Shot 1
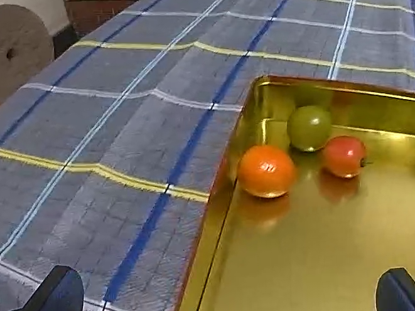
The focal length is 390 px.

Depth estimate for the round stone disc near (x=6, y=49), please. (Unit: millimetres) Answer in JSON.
{"result_mm": 1356}

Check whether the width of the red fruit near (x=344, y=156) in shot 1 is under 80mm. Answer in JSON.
{"result": true}

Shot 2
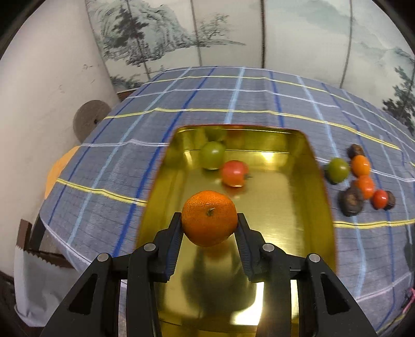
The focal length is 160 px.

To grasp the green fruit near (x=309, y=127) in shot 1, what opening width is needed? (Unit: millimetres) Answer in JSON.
{"result_mm": 36}

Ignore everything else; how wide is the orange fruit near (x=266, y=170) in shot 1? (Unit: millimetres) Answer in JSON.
{"result_mm": 41}

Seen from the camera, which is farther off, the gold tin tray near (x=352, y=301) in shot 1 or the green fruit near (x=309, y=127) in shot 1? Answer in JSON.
{"result": "green fruit"}

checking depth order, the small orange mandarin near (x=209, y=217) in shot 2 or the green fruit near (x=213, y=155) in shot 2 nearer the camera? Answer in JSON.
{"result": "small orange mandarin"}

